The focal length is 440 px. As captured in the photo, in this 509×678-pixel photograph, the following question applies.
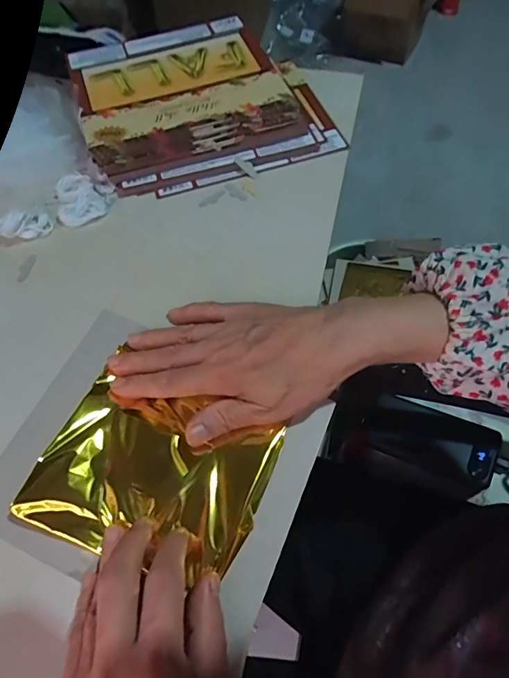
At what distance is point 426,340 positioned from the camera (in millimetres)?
282

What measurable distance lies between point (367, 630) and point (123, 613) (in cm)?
24.2

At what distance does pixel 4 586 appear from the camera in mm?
264

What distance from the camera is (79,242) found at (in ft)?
1.254

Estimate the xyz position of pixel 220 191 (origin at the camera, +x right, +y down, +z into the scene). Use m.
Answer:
(-0.031, -0.135, 0.405)

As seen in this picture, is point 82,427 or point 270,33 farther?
point 270,33

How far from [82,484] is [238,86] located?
0.371 m

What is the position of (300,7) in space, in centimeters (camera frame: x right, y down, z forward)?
(18.2, -130.9, 175.6)

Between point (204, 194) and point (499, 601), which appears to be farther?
point (204, 194)

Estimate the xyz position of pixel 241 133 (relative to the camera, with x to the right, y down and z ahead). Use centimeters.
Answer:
(-1.2, -18.9, 40.9)

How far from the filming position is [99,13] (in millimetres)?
1179

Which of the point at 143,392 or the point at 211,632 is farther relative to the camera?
the point at 143,392

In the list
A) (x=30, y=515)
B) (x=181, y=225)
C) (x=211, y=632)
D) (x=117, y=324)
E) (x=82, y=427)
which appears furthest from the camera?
(x=181, y=225)

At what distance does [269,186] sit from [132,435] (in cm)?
25.4

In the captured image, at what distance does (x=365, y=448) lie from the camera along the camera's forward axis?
596 mm

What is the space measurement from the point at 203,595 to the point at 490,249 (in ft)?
0.935

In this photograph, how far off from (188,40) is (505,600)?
0.560 m

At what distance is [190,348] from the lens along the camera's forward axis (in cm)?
30.8

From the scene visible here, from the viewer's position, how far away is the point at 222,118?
40.2 centimetres

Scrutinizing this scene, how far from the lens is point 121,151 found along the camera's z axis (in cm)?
39.2

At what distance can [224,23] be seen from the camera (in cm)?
47.1

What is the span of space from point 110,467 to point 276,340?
13.5 cm

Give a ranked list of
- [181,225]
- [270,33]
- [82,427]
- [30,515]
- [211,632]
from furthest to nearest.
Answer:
1. [270,33]
2. [181,225]
3. [82,427]
4. [30,515]
5. [211,632]
